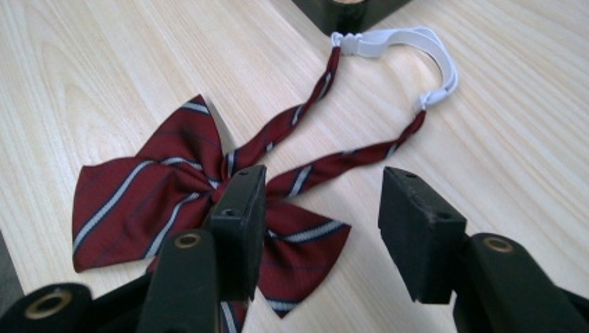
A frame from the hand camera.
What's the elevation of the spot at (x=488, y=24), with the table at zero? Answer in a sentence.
Its height is 0mm.
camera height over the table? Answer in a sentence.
It's 169mm up.
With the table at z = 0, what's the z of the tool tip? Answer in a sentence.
The tips are 59mm up.
